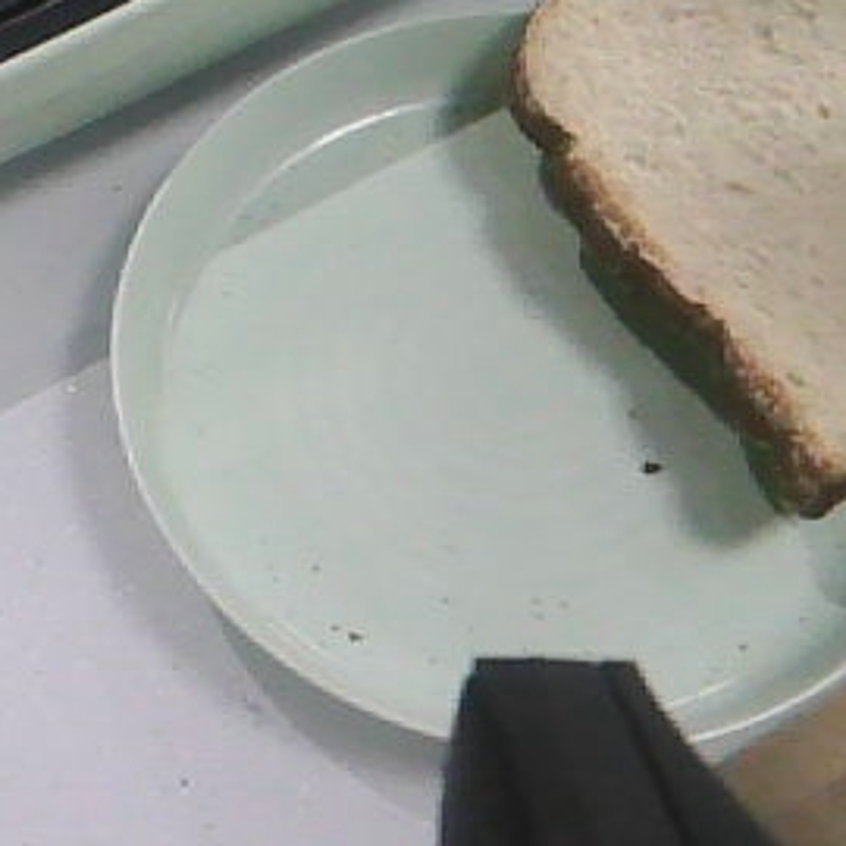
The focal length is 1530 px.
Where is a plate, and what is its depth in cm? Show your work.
Location: (418, 462)
Edge pixels: (190, 150), (793, 707)
Span in pixels = √((793 - 190)² + (707 - 150)²) = 821 px
Actual span ≈ 17.8 cm
Depth = focal length · actual span / span in pixels = 1530 · 17.8 / 821 = 33.2 cm
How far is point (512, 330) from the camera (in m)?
0.358
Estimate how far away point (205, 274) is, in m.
0.365
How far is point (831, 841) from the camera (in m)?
1.075
